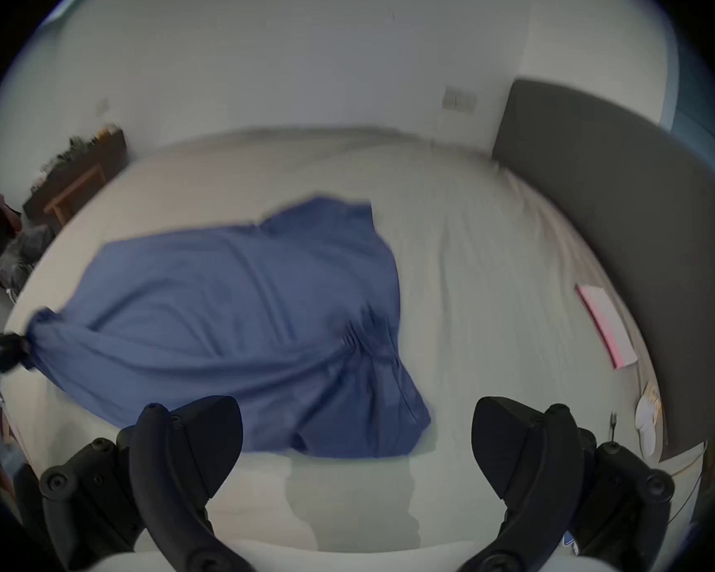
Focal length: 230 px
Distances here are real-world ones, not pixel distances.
**Question:** Measure the straight-line distance from the spot at pixel <421, 117> to the spot at pixel <353, 473>.
**Answer:** 130.8 cm

**Question:** Measure the straight-line distance from the spot at pixel <266, 351> to the spot at pixel <525, 390>.
**Answer:** 31.5 cm

**Question:** Measure the straight-line distance from the spot at pixel <382, 220> to the spot at pixel <294, 466>.
**Answer:** 38.6 cm

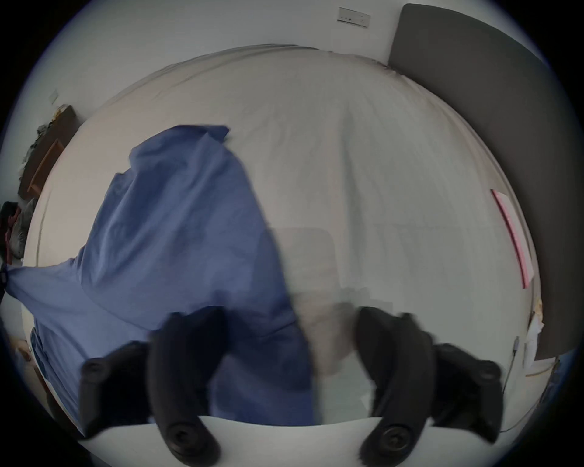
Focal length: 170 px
**Question:** Measure the straight-line distance from the spot at pixel <299, 92> to the spot at pixel <375, 264>.
**Answer:** 28.3 cm

**Question:** Measure the straight-line distance from the spot at pixel <428, 231> to the spot at pixel <311, 242>.
**Answer:** 12.1 cm

**Question:** Measure the straight-line distance from the spot at pixel <385, 269> to the spot at pixel <143, 202>.
**Answer:** 22.3 cm

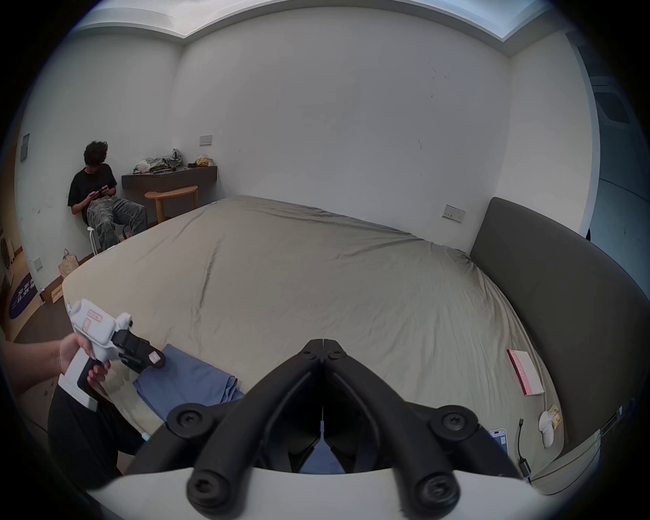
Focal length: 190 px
**Question:** Measure the straight-line distance from the spot at pixel <325, 152> to the spot at pixel <395, 361>.
**Answer:** 130.7 cm

**Question:** Measure the straight-line distance from the spot at pixel <349, 352> to the spot at pixel <242, 215>.
**Answer:** 99.5 cm

**Question:** Measure the straight-line distance from the spot at pixel <193, 121> to the spot at pixel <256, 159>.
**Answer:** 92.9 cm

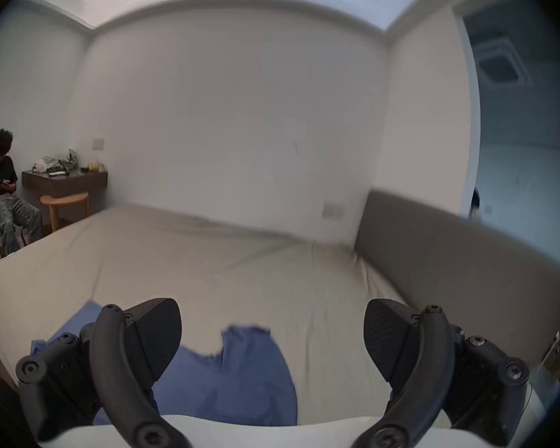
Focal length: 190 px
**Question:** Measure the straight-line distance from the spot at pixel <428, 183> to the spot at pixel <250, 183>.
**Answer:** 116.0 cm

**Question:** Measure the straight-line distance from the spot at pixel <329, 365> to the spot at pixel <193, 264>.
**Answer:** 69.8 cm

**Question:** Measure the straight-line distance from the spot at pixel <277, 162> to the spot at pixel <291, 369>.
**Answer:** 121.8 cm

